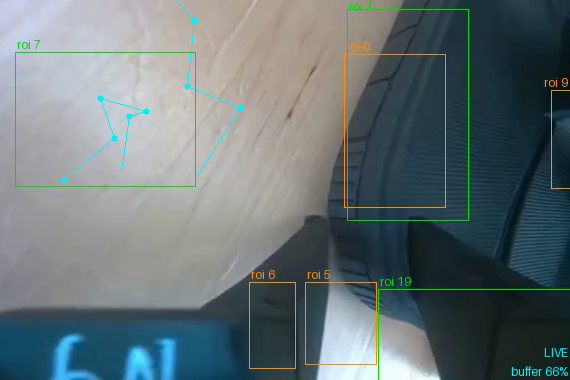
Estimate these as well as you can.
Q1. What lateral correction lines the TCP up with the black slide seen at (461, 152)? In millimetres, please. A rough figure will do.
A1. 42 right

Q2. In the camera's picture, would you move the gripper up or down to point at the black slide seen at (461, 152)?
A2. up

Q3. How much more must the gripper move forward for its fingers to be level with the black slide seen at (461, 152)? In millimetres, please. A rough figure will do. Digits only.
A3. 41

